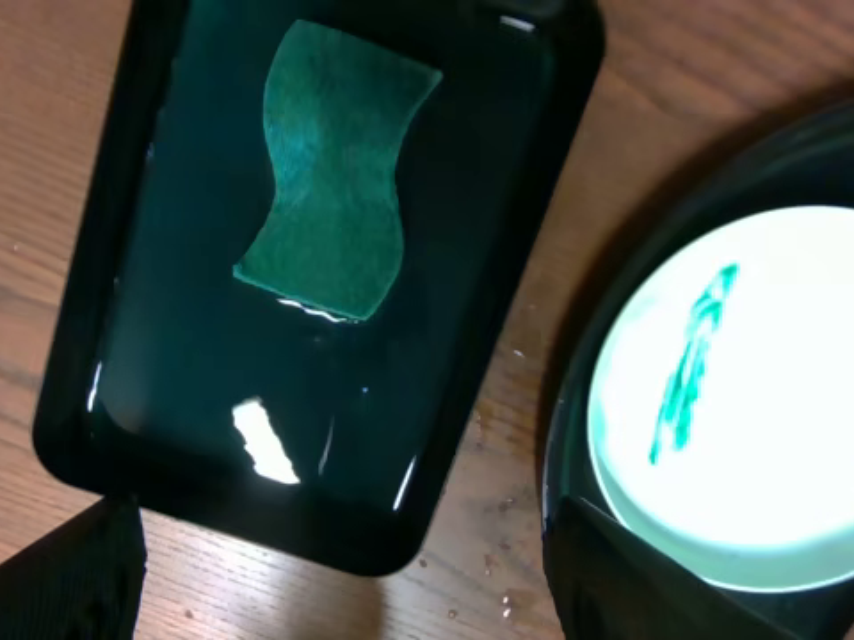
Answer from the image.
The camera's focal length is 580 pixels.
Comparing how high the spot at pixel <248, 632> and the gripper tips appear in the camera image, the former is lower.
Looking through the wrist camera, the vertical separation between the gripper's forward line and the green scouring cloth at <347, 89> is 53 mm up.
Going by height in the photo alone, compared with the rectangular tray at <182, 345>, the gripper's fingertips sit lower.
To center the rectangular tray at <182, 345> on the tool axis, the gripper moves 82 mm to the left and 67 mm down.
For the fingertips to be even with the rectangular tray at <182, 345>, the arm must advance 184 mm.
